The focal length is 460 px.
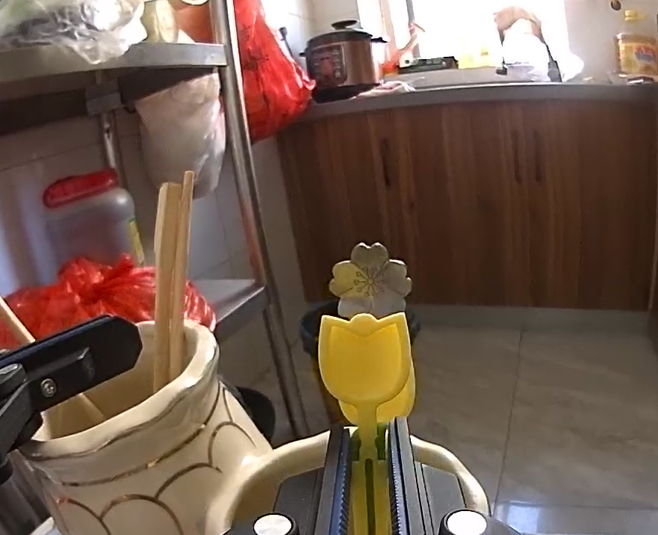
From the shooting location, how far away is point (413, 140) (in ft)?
4.429

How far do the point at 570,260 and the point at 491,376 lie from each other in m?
0.439

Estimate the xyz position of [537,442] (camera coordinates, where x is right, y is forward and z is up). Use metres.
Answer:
(0.478, 0.927, -0.397)

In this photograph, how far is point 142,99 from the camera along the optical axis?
83.2 centimetres

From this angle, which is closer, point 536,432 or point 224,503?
point 224,503

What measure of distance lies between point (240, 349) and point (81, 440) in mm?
1277

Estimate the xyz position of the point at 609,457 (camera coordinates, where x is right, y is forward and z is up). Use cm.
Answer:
(61.8, 81.4, -40.8)

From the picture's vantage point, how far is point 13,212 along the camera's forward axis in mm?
710

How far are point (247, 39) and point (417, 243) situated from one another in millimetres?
819

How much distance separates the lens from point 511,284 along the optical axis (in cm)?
137.3

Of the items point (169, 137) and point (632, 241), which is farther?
point (632, 241)

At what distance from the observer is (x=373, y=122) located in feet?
4.533

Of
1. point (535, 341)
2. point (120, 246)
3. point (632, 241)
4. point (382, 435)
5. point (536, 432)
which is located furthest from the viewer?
point (535, 341)

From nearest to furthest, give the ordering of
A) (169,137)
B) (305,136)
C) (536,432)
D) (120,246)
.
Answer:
(120,246) → (169,137) → (536,432) → (305,136)

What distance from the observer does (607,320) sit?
4.147 ft

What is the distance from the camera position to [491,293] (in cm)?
141.3

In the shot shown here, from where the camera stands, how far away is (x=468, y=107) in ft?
4.079

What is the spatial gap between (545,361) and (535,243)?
35.9 cm

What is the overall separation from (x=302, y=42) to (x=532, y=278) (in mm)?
1235

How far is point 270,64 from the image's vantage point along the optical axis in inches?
48.17

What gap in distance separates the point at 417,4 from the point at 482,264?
124.2 centimetres

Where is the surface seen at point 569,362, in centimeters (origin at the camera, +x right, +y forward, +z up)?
(70.1, 119.3, -26.6)

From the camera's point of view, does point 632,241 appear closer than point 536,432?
No
